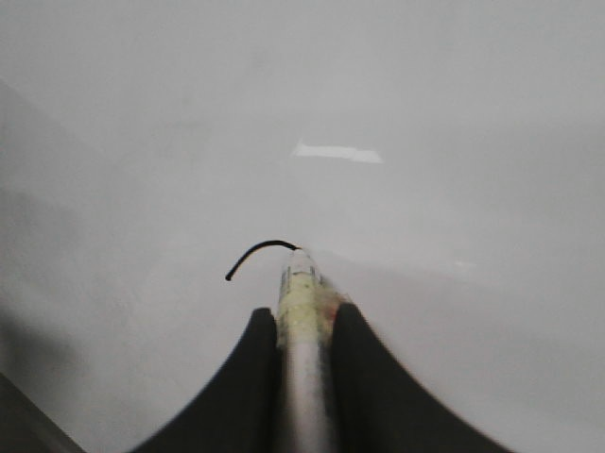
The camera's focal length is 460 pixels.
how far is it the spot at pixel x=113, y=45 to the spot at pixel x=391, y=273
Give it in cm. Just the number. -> 21.4
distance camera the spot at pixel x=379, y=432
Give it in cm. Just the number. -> 6.5
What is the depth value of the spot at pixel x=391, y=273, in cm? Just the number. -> 17.8
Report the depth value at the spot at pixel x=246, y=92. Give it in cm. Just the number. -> 21.6
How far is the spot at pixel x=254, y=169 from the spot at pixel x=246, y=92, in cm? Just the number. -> 3.6
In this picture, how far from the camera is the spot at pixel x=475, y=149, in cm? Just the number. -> 15.7
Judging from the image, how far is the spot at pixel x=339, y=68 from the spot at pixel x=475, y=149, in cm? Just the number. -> 6.4
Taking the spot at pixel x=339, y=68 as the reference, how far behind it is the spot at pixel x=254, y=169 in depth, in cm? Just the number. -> 3.0
